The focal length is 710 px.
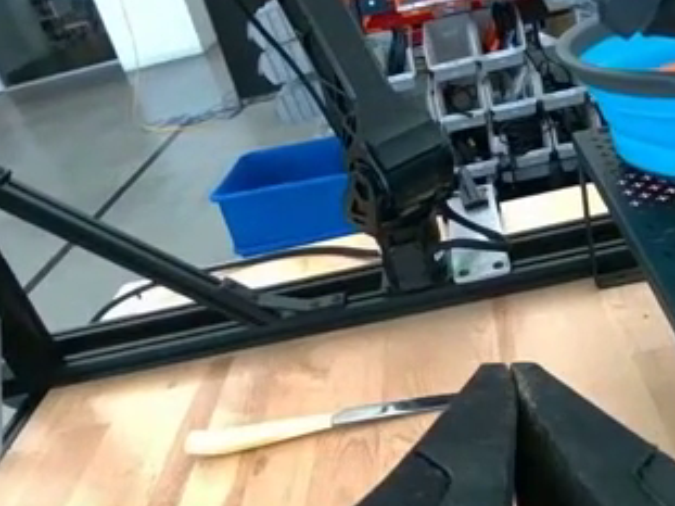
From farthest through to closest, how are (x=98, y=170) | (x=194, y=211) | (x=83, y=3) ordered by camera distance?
(x=83, y=3)
(x=98, y=170)
(x=194, y=211)

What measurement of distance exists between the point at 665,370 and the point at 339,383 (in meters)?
0.25

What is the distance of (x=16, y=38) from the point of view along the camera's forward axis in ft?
17.34

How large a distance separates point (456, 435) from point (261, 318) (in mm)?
564

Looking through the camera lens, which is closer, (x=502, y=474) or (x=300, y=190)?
(x=502, y=474)

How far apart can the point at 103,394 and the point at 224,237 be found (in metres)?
2.21

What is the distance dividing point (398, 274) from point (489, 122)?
1.59 meters

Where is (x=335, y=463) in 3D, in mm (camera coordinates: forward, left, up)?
(482, 0, -145)

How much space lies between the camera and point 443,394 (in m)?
0.51

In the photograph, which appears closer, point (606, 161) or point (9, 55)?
point (606, 161)

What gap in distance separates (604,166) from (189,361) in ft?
1.33

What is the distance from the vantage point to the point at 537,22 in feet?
6.62

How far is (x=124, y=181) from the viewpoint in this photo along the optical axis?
3.78 metres

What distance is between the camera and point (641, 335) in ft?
1.62

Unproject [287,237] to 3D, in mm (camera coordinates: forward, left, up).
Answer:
(2343, 153, 48)

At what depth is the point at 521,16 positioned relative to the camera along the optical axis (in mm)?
2011

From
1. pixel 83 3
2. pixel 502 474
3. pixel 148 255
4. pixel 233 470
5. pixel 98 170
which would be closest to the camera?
pixel 502 474

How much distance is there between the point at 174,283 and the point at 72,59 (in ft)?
17.08

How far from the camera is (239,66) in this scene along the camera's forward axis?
4512mm

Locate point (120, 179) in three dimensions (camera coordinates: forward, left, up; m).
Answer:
(3.850, 1.112, 0.382)

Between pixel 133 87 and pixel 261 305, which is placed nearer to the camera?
pixel 261 305

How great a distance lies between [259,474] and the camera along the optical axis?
0.50 metres

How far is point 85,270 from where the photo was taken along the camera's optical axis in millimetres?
3159
